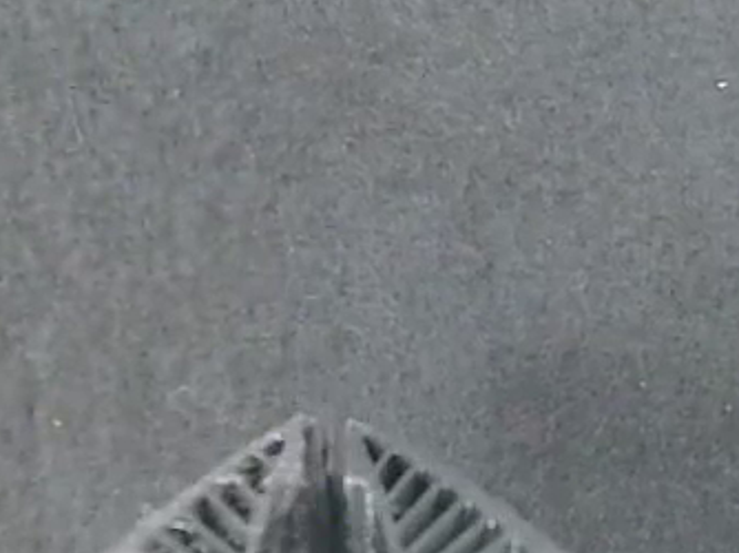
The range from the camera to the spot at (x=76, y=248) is 18.2 centimeters.
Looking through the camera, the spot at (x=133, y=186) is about 18.5 centimeters away.
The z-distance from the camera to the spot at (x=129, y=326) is 17.8 centimeters.
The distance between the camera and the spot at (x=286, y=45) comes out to 19.2 centimeters.
